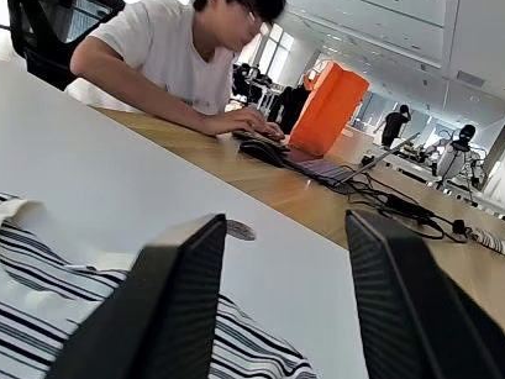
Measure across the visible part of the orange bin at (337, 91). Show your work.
Physical size ~ 12.5 cm
Edges: (307, 101), (347, 121)
Size in pixels = sqrt((347 - 307)**2 + (121 - 101)**2) = 45 px
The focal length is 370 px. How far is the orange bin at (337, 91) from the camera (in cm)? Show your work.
Depth = focal length * physical size / size in pixels = 370 * 12.5 / 45 = 102.8 cm
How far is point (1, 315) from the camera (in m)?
0.18
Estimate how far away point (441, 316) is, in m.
0.06
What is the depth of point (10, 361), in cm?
16.5
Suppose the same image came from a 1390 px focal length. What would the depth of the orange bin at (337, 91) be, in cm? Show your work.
Depth = focal length * physical size / size in pixels = 1390 * 12.5 / 45 = 386.1 cm
